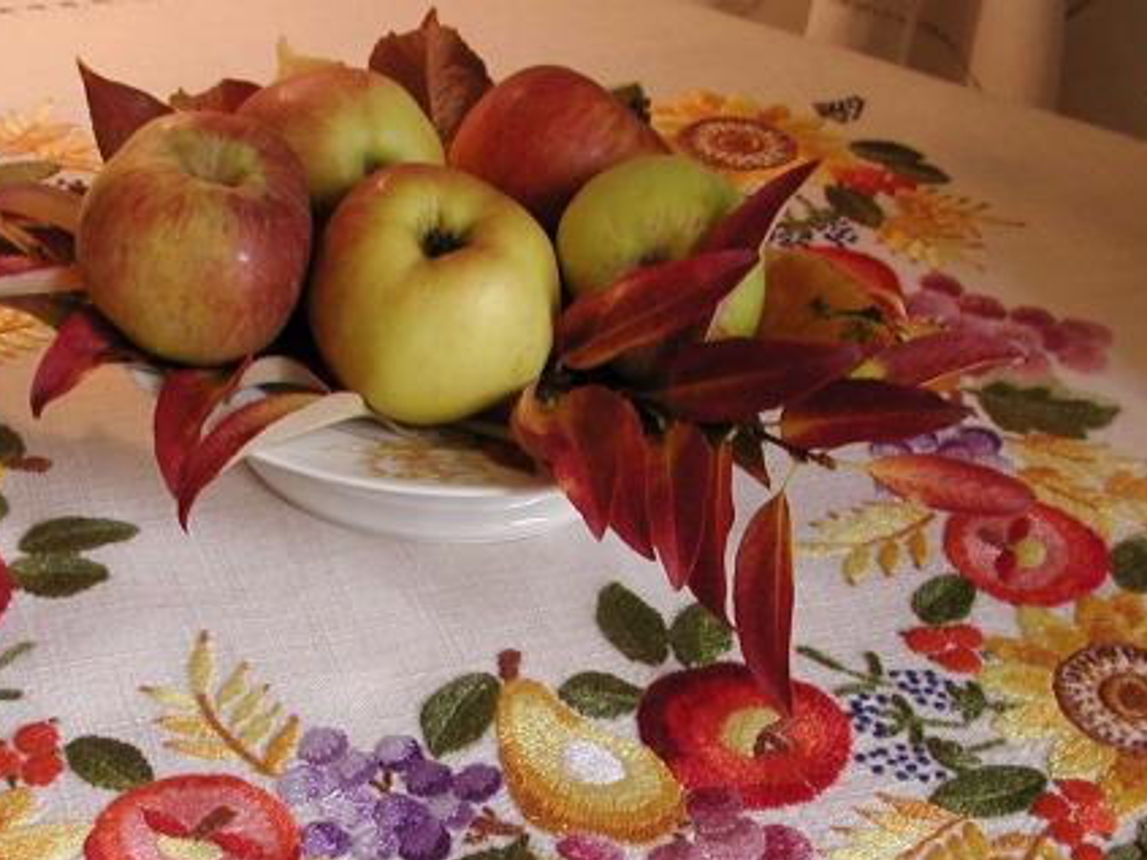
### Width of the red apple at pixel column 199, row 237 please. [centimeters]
About 7.4 centimeters across.

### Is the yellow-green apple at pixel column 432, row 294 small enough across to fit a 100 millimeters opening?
Yes.

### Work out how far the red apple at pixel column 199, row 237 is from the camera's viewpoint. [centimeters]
Around 80.4 centimeters.

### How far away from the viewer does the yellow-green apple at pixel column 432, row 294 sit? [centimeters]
Maybe 80.4 centimeters.

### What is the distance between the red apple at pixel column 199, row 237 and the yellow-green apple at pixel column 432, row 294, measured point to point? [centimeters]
About 6.9 centimeters.

